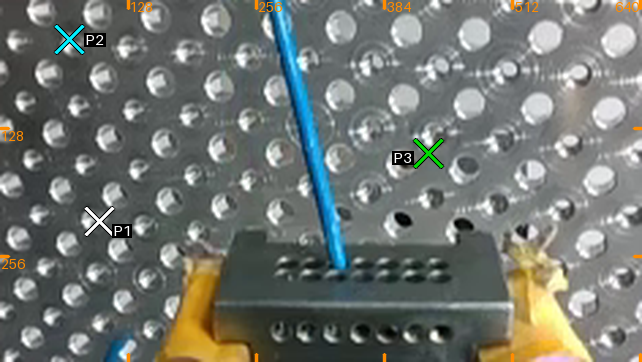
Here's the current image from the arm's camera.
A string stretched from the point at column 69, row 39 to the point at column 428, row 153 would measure 125 mm.
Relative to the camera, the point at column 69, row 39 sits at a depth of 282 mm.
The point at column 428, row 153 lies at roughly 255 mm from the camera.
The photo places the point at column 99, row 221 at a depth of 299 mm.
